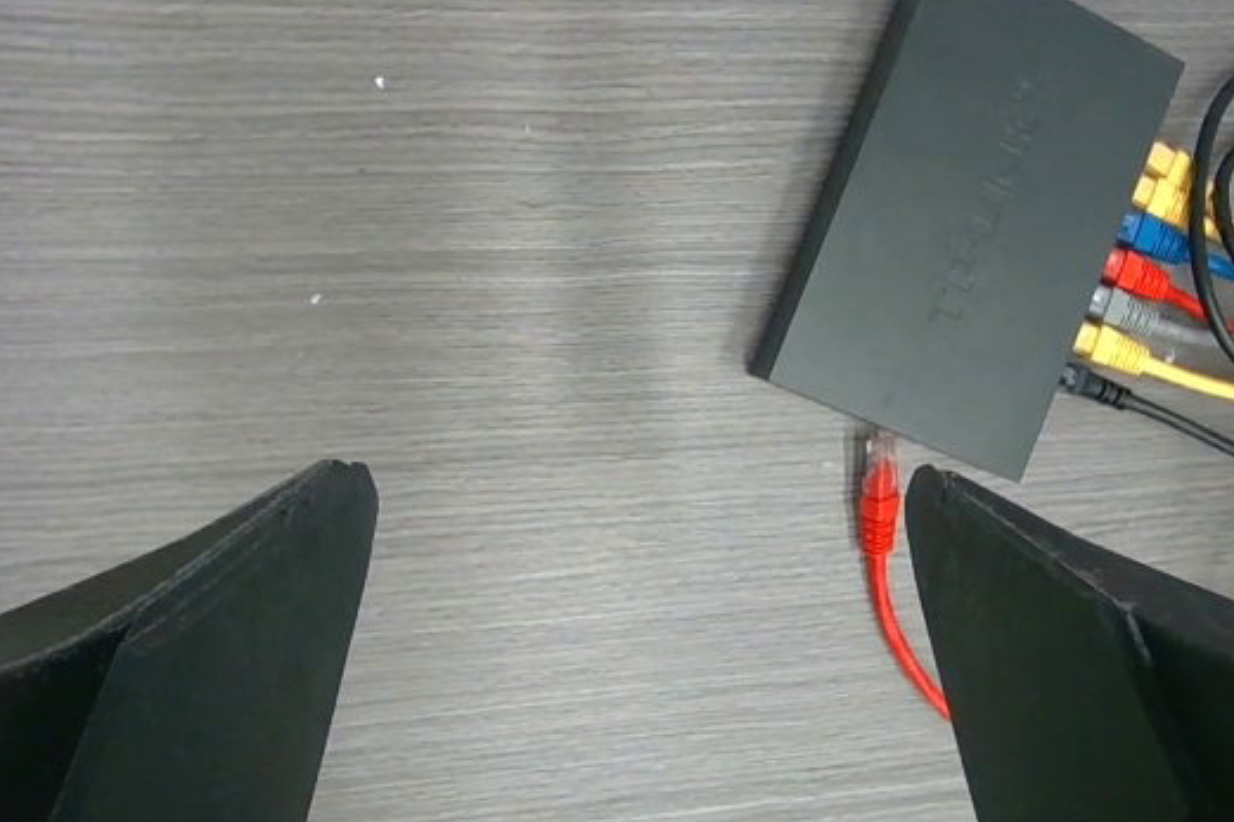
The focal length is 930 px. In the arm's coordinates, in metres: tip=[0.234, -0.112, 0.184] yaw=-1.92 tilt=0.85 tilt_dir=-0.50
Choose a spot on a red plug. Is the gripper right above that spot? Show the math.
Red plug: at (1128, 271)
Spot straight below the gripper: (556, 403)
Error right in the picture ≈ 0.202 m
Error up in the picture ≈ 0.047 m
Picture right, in the arm's axes = (cos(yaw), sin(yaw)) = (cos(-1.92), sin(-1.92)) = (-0.342, -0.940)
Picture up, in the arm's axes = (-sin(yaw), cos(yaw)) = (0.940, -0.342)
Move = error right · picture right + error up · picture up = 0.202 · (-0.342, -0.940) + 0.047 · (0.940, -0.342) = (-0.025, -0.206) m
Target = tip + move = (0.234, -0.112) + (-0.025, -0.206) = (0.209, -0.318) m
Length of the move = √((-0.025)² + (-0.206)²) = 0.208 m
Lined up (within 0.02 m)? 0.208 ≥ 0.02, so no
